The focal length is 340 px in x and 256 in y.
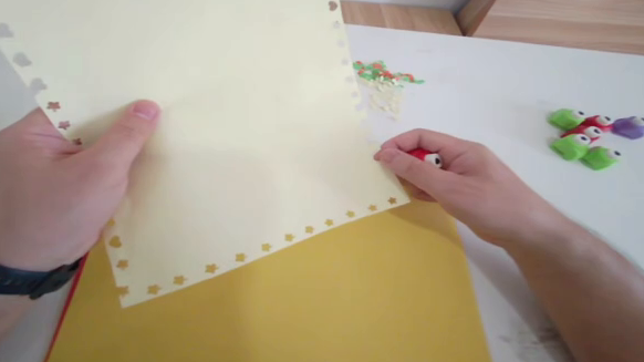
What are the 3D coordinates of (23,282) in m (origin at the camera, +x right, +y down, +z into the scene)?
(-0.150, 0.066, 0.180)

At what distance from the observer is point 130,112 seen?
0.205 m

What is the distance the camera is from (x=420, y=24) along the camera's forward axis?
2.922 feet

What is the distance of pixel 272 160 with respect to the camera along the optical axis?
248 mm

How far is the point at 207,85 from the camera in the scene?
0.220 metres

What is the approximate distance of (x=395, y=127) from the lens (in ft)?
1.225

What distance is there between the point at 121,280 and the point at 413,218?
232 mm

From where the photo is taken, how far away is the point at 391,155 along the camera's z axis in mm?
269

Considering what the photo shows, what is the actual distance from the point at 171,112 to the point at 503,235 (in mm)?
254

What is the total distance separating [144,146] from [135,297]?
0.116 m

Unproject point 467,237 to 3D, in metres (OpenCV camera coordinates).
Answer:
(0.128, 0.063, 0.332)

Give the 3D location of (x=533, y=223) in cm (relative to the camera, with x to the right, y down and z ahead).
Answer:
(13.7, 3.4, 24.2)

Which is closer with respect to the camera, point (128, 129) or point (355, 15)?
point (128, 129)

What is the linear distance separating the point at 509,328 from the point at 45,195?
34.5 cm

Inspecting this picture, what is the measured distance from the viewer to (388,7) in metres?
0.889

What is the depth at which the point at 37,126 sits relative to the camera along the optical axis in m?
0.180

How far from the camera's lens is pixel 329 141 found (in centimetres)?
26.4

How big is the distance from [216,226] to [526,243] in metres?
0.207

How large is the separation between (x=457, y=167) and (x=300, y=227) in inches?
5.10
